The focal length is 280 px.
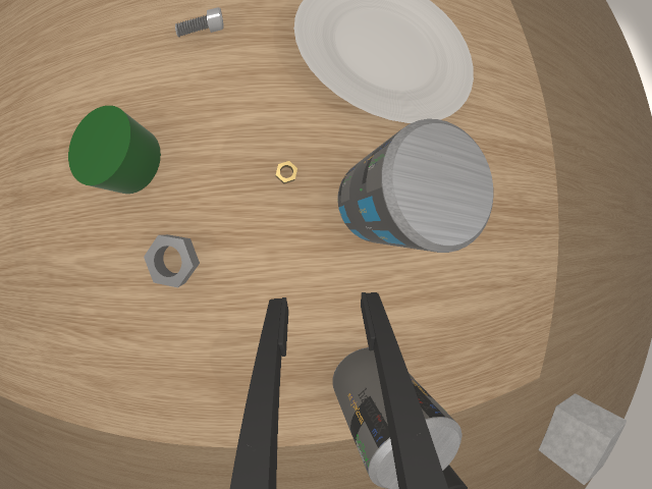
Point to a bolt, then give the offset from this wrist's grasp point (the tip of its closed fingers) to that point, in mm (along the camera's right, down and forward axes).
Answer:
(202,22), offset (-115, -235, 52)

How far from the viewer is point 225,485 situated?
2.874 feet

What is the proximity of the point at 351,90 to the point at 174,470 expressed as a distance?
146.5 centimetres

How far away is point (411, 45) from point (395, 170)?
0.21m

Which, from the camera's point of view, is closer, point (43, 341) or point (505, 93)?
point (43, 341)

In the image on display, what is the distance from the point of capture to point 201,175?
21.6 centimetres

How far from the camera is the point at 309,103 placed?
0.23 m

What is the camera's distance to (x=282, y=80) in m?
0.22

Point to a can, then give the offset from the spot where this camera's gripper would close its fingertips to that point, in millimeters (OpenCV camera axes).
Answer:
(420, 189), offset (48, -55, -3)

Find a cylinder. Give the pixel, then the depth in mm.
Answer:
(113, 152), 149 mm

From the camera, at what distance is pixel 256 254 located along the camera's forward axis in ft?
0.75

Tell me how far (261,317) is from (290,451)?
1.04 metres

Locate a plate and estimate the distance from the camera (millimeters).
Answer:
(387, 56), 234 millimeters

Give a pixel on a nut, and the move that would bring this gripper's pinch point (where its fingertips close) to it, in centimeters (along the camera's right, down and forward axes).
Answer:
[291,167], offset (-2.7, -9.0, 8.6)

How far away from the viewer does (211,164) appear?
217 mm

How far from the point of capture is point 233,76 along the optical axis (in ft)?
0.70

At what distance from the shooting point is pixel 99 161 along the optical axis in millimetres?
147

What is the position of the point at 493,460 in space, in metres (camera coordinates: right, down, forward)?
(1.036, 1.338, 1.151)

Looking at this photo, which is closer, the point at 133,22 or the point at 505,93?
the point at 133,22

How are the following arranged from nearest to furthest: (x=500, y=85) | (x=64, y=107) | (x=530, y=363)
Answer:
(x=64, y=107)
(x=500, y=85)
(x=530, y=363)

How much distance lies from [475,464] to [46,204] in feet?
6.51

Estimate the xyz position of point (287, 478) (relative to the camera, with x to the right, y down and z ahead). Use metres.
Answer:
(-0.167, 1.020, 0.922)
